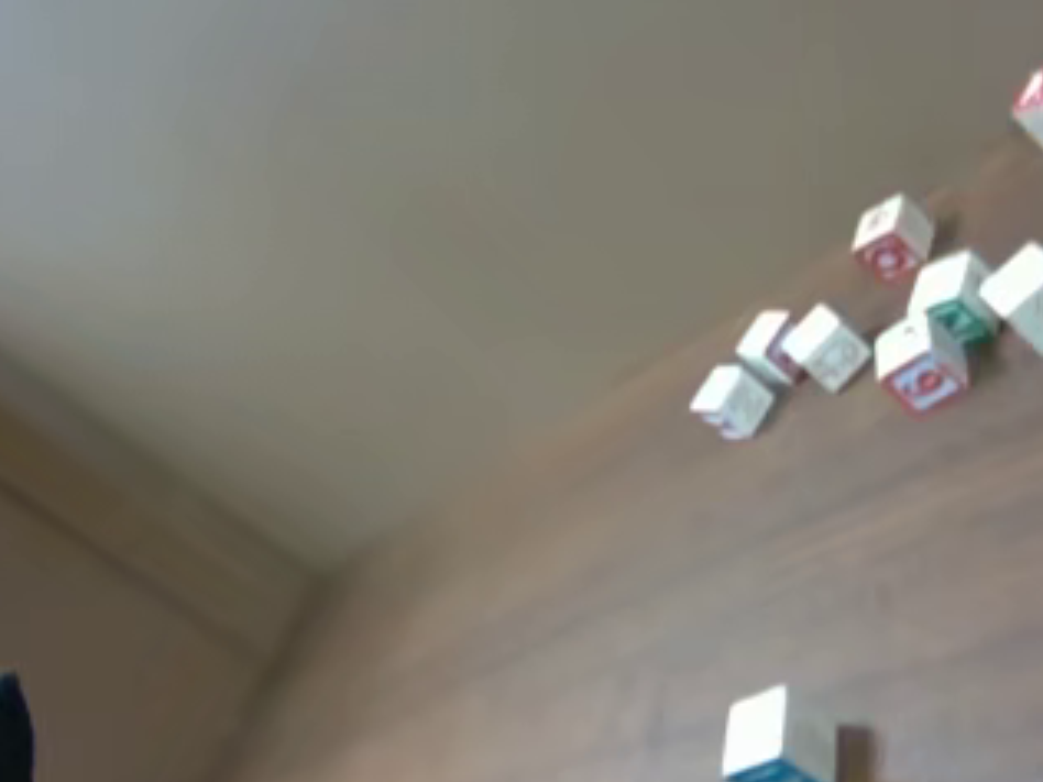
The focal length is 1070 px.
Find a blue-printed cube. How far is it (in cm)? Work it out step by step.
Location: (773, 767)
Endpoints: (724, 750), (836, 750)
Apparent size = 836 − 724 = 112 px
Physical size ≈ 4.1 cm
Distance = focal length × physical size ÷ apparent size = 1070 × 4.1 ÷ 112 = 39.2 cm
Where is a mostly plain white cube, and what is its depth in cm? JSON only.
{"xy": [1038, 295], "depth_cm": 44.0}
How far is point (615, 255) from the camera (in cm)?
73.8
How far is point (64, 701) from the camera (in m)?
0.97
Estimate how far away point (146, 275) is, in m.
0.90
